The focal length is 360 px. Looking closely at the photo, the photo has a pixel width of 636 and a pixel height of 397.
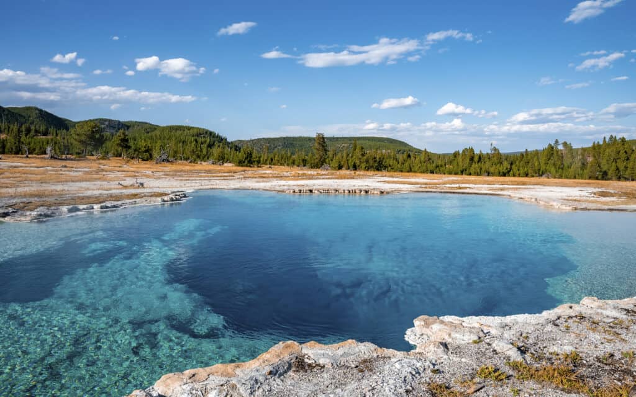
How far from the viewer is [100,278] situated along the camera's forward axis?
1483cm

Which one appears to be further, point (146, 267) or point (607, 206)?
point (607, 206)

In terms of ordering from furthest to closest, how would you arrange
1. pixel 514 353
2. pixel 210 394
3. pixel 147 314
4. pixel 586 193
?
pixel 586 193, pixel 147 314, pixel 514 353, pixel 210 394

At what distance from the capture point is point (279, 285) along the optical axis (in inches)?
581

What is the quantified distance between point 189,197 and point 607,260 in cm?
3601

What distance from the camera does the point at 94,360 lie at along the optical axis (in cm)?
902

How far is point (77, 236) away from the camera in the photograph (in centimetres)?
2094

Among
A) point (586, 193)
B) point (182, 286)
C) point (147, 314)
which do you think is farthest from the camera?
point (586, 193)

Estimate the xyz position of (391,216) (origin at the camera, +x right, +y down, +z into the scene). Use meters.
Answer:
(6.32, 1.57, 30.69)

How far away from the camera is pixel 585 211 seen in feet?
110

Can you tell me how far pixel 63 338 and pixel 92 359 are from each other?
1740 mm

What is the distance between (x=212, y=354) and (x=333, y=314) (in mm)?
4327

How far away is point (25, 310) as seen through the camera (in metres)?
11.7

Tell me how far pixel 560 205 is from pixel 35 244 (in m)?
42.7

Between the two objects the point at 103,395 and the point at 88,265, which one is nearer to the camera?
the point at 103,395

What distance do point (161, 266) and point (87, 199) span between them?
787 inches

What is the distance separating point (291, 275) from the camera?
16.1m

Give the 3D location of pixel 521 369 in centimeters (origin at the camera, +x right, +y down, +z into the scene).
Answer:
(407, 342, 714)

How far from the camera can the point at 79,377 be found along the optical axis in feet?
27.3

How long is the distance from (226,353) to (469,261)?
13.5 meters

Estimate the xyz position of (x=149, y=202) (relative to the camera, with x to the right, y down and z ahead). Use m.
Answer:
(-15.48, 0.37, 32.81)

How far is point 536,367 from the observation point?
7238 millimetres

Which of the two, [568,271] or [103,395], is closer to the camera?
[103,395]
